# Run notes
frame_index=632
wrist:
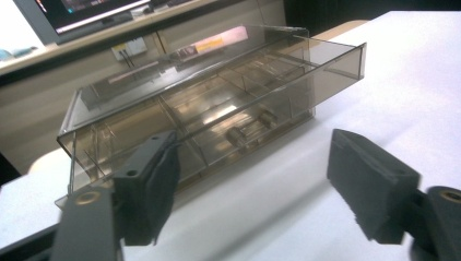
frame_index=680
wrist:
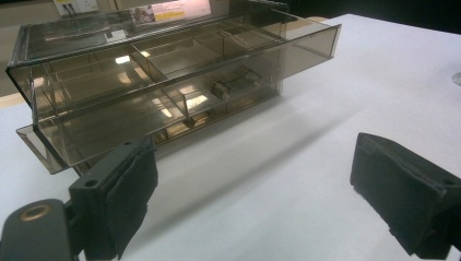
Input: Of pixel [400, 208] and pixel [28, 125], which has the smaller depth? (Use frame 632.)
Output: That would be pixel [400, 208].
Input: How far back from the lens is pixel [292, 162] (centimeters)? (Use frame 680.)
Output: I'd estimate 21.2 centimeters.
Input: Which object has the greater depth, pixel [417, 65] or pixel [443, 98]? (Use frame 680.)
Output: Pixel [417, 65] is farther.
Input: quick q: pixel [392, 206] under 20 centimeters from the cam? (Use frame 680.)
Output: Yes.
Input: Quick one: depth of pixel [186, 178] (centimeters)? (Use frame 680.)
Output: 20.3 centimeters.
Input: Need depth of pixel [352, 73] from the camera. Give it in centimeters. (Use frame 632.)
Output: Approximately 19.0 centimeters.
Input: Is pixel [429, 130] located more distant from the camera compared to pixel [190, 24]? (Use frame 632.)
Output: No.
